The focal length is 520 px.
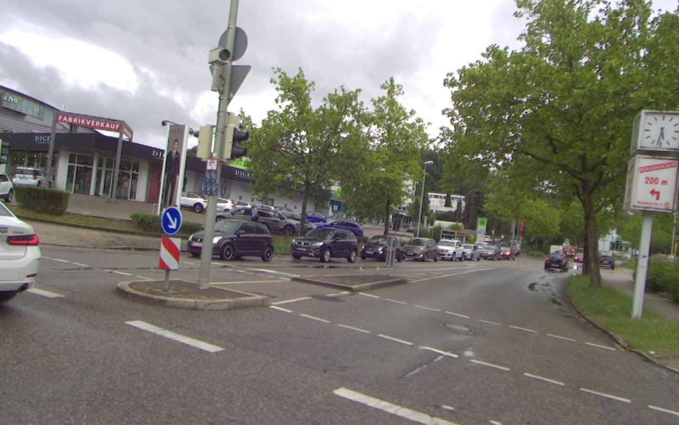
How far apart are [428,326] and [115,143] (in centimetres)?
3575

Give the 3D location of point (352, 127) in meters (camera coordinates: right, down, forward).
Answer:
(0.62, -4.19, 26.76)

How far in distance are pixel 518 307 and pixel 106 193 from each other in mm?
39596

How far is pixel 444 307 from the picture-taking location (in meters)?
12.4

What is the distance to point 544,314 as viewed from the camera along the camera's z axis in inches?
562

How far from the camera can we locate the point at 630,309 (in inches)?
579

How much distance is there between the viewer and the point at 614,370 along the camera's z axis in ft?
26.6

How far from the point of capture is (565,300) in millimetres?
19563

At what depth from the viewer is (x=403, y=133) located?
3694cm

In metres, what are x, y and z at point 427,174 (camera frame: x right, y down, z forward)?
(6.99, -2.95, 41.65)

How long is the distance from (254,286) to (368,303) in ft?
8.21

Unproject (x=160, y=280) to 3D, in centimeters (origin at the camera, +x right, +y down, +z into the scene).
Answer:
(-354, 130, 1014)

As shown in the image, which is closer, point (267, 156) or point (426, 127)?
point (267, 156)

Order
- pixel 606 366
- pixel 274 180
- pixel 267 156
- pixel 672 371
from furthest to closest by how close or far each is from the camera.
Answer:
pixel 274 180
pixel 267 156
pixel 672 371
pixel 606 366

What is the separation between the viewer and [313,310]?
358 inches

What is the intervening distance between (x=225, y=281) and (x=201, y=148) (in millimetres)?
3494

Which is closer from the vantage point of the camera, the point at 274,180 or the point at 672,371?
the point at 672,371

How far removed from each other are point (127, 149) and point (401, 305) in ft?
111

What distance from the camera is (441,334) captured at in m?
8.81

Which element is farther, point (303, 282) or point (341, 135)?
point (341, 135)

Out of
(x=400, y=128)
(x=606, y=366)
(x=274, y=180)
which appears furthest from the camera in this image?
(x=400, y=128)

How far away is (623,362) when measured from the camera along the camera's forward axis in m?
8.96

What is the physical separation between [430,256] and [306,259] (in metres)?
14.3
